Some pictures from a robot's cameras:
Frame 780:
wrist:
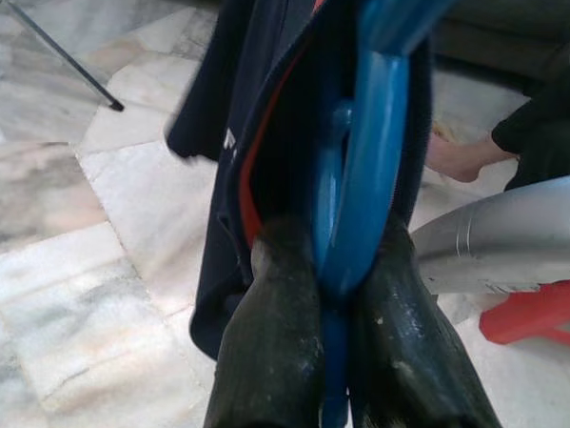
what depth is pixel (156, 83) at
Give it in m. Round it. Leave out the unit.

1.18

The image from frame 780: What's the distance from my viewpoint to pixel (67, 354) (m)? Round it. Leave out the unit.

0.78

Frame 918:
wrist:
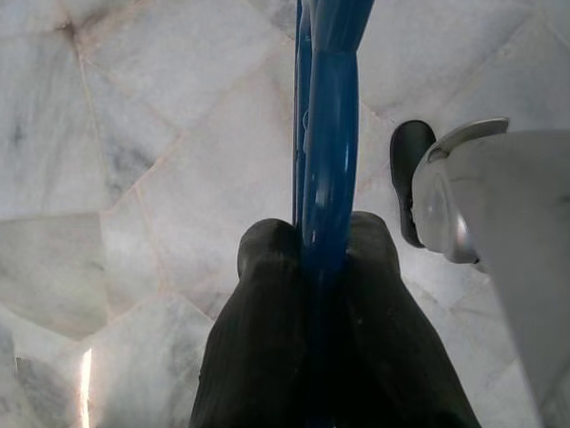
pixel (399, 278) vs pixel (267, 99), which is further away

pixel (267, 99)

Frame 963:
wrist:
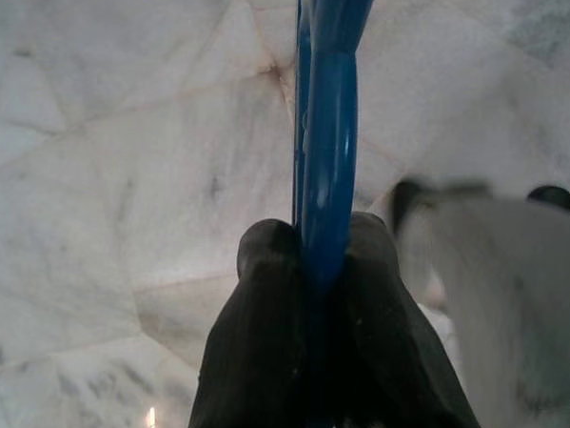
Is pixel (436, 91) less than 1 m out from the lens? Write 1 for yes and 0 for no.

1

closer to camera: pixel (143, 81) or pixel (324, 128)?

pixel (324, 128)

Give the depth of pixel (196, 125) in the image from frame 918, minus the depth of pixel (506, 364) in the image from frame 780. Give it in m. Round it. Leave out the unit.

-0.26

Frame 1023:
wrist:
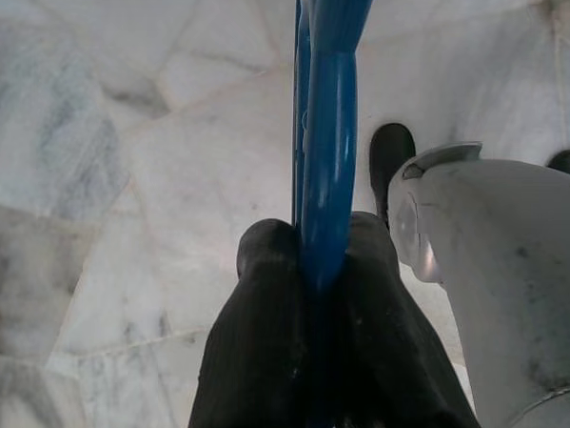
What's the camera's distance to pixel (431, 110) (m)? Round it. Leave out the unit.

0.58

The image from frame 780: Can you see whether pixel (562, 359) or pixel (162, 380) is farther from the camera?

pixel (562, 359)

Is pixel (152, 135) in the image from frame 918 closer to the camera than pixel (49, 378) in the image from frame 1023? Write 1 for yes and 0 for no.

1

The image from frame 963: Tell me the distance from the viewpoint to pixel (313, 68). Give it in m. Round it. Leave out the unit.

0.06

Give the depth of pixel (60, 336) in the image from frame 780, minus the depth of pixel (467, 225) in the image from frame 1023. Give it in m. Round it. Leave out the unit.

0.60

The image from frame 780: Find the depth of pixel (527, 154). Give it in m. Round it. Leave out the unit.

0.69

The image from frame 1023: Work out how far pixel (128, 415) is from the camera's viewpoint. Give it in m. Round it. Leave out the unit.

0.78

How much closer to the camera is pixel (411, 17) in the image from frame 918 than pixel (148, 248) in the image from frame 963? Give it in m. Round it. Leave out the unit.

0.14

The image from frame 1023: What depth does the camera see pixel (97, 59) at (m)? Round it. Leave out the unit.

0.63

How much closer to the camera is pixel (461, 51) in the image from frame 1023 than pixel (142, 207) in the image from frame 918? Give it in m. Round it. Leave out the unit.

0.10

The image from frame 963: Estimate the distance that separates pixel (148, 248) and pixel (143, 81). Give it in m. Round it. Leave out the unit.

0.29

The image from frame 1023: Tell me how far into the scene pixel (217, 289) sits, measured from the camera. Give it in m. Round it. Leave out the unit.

0.70

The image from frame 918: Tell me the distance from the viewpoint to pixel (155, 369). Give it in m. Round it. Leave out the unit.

0.73

